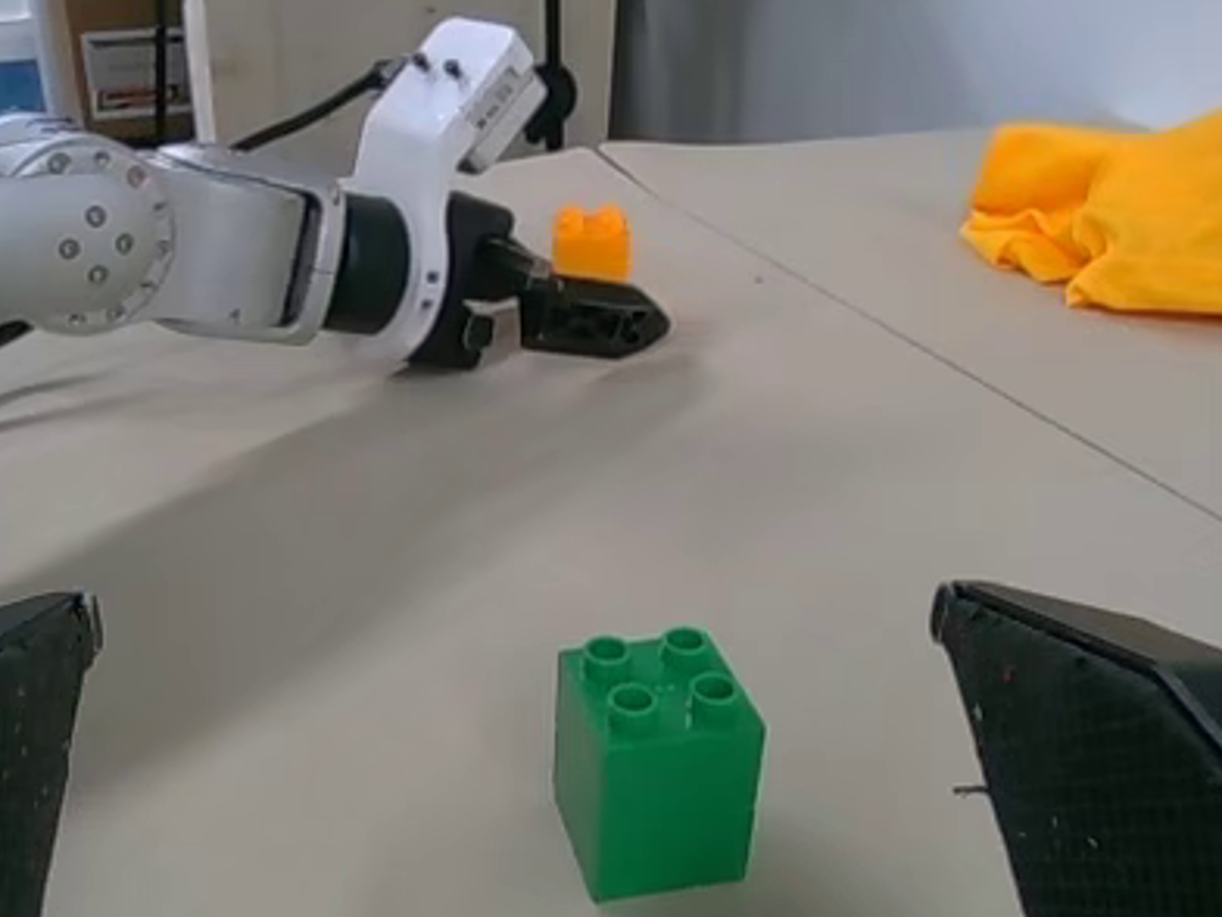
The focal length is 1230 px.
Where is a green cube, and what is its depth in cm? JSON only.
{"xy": [653, 759], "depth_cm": 22.2}
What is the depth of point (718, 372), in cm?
47.4
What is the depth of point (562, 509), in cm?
37.5
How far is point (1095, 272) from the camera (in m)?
0.543
